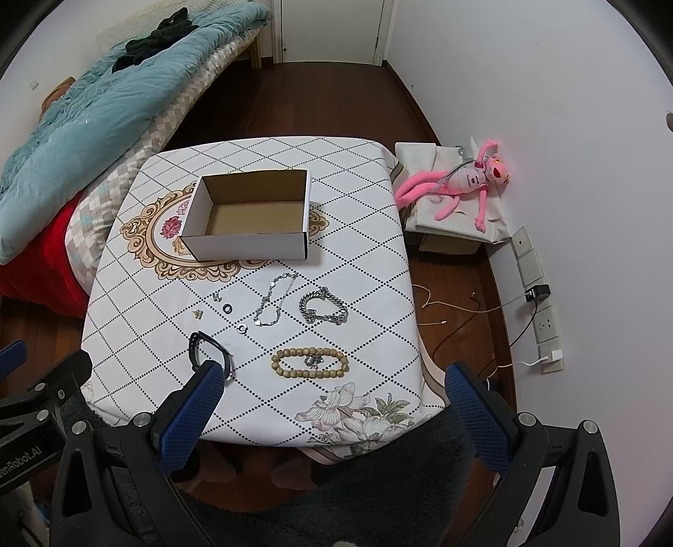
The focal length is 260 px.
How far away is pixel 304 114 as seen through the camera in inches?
50.88

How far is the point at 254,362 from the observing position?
318 millimetres

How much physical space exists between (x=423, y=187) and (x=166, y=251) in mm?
738

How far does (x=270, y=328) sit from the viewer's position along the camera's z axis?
1.116 feet

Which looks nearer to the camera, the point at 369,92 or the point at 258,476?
the point at 258,476

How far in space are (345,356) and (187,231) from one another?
0.280 m

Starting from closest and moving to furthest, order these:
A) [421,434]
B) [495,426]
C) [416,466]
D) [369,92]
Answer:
[495,426] → [416,466] → [421,434] → [369,92]

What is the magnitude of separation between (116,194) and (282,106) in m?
1.221

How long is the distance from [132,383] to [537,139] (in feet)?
3.520

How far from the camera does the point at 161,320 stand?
327 mm

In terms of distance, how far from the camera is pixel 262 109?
130.0 centimetres

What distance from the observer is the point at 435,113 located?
112.8 centimetres

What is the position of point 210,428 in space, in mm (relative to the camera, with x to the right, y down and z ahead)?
(-166, 201, 272)

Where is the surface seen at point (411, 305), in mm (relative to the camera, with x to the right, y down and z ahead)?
(108, 45, 370)

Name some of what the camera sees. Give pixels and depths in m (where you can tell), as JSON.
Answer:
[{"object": "table", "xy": [367, 270], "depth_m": 0.388}, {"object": "tiny rings", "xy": [228, 308]}]

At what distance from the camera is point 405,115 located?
1386mm

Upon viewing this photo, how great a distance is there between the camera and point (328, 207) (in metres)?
0.435

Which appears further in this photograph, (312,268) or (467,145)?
(467,145)
